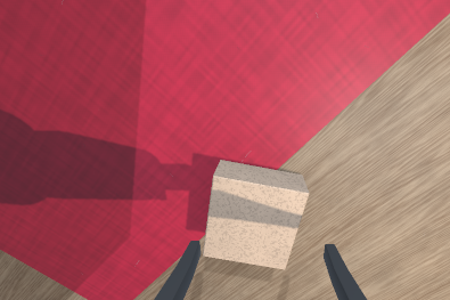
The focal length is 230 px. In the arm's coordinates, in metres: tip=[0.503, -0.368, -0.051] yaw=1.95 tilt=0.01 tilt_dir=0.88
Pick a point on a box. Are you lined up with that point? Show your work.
Box: at (254, 215)
Spot straight below the gripper: (261, 224)
Gap right in the picture: about -0.005 m
Gap up in the picture: about 0.009 m
Picture right, in the arm's axes = (cos(yaw), sin(yaw)) = (cos(1.95), sin(1.95)) = (-0.370, 0.929)
Picture up, in the arm's axes = (-sin(yaw), cos(yaw)) = (-0.929, -0.370)
Move = gap right * picture right + gap up * picture up = -0.005 * (-0.370, 0.929) + 0.009 * (-0.929, -0.370) = (-0.007, -0.008) m
Target = tip + move = (0.503, -0.368) + (-0.007, -0.008) = (0.496, -0.376) m
Length of the move = sqrt((-0.007)^2 + (-0.008)^2) = 0.011 m
Lined up (within 0.02 m)? 0.011 < 0.02, so yes
